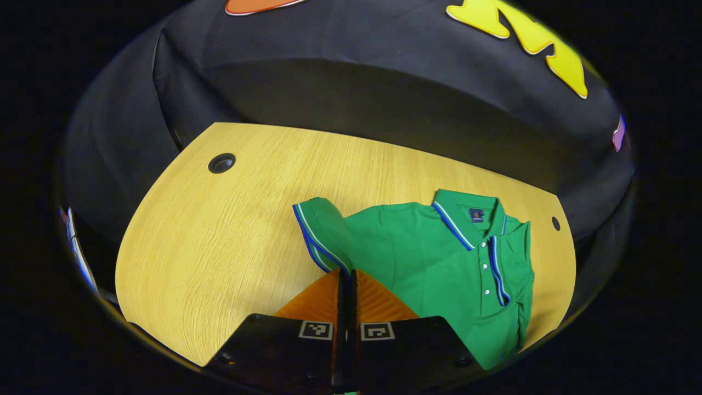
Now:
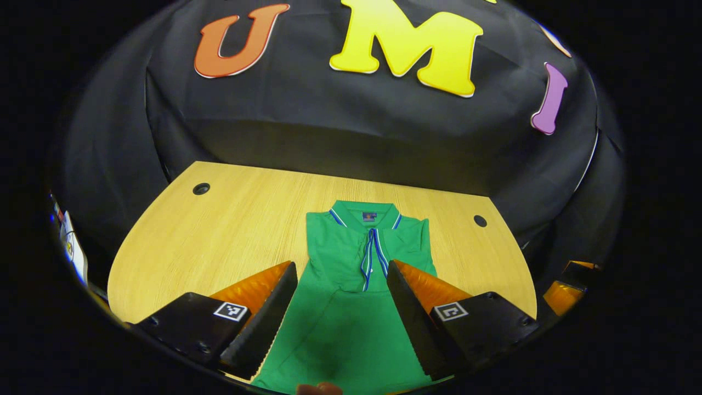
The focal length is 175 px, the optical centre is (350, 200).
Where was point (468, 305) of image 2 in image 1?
on the gripper
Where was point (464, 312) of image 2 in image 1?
on the gripper
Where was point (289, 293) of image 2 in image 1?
on the gripper
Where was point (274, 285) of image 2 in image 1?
on the gripper
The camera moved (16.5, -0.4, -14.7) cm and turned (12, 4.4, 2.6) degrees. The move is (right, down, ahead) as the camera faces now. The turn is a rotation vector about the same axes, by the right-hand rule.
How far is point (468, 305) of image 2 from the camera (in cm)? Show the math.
Same point in image 1: it moves with the camera, so can't triangulate
Depth by eye ≈ 6.1 cm
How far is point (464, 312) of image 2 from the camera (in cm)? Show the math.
Same point in image 1: it moves with the camera, so can't triangulate
Depth by eye ≈ 5.6 cm
